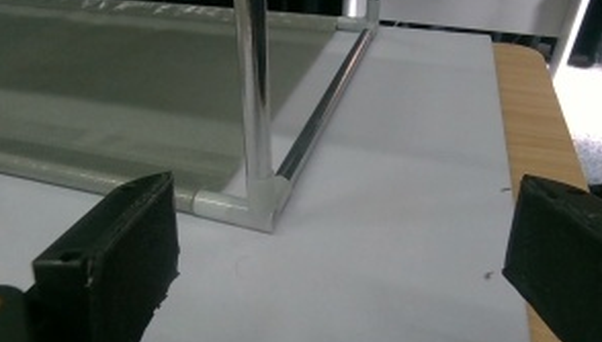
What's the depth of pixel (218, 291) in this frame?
Its depth is about 16.1 cm.
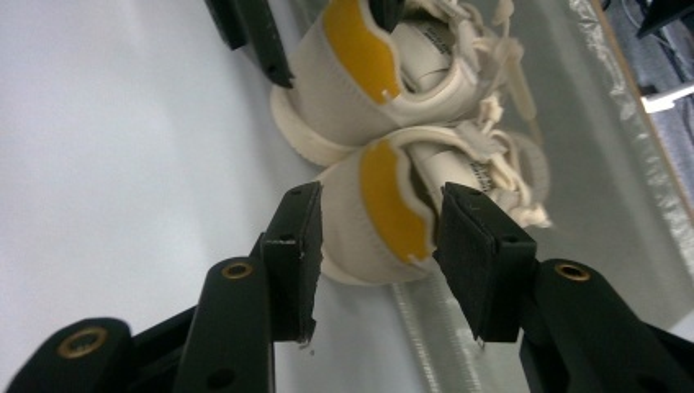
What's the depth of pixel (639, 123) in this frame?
Its depth is about 30.3 cm.
